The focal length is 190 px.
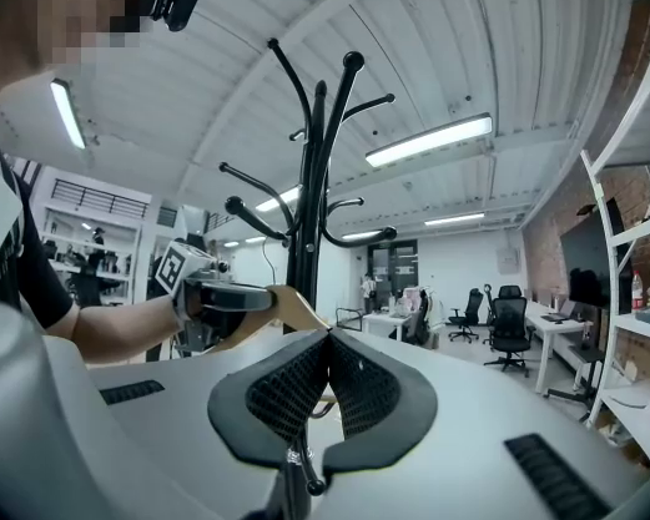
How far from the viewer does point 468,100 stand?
42.81 inches

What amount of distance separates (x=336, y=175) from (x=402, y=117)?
1.36 metres

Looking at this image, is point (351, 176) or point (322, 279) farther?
point (322, 279)

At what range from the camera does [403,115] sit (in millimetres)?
1447

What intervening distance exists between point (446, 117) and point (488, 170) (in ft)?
4.36

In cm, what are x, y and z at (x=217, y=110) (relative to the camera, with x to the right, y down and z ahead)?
(-111.7, -151.1, 142.0)

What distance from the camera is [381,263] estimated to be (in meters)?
5.21

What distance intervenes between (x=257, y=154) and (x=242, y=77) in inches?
45.97

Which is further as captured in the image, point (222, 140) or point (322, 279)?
point (322, 279)

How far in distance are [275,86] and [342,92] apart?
1.76m

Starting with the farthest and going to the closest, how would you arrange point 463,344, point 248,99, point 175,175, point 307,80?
point 463,344 > point 175,175 > point 248,99 > point 307,80

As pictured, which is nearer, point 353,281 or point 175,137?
point 175,137

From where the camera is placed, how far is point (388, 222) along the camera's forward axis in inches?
174.47

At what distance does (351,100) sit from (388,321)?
268.3cm

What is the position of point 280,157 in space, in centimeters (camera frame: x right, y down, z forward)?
(-61.6, -138.0, 228.5)

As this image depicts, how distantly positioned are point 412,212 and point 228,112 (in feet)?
13.22

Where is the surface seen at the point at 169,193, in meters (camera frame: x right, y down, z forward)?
(-3.060, -1.221, 2.903)

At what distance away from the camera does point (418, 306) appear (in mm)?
3093

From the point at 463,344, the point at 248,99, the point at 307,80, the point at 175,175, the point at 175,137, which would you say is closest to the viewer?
the point at 307,80

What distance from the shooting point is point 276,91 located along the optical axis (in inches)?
49.85

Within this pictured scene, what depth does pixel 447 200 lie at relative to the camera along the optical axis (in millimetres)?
3265

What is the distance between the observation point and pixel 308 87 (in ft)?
4.05

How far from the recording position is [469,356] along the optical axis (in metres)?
2.58
